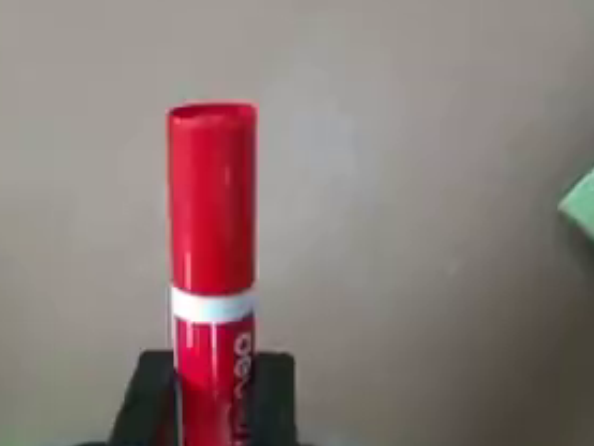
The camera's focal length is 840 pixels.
Q1. I'm trying to tell which is farther from the camera, the whiteboard marker at column 211, row 245 or the surface at column 138, row 183. Reply in plain English.
A1. My answer is the surface at column 138, row 183.

Q2. How far does the camera sit from the surface at column 322, row 279? A rough figure will do. Reply in plain English.
A2. Roughly 20 inches from the viewpoint.

Q3. Distance of the surface at column 432, row 350 from the lens? A rough figure will do. Reply in plain English.
A3. About 19 inches from the camera.

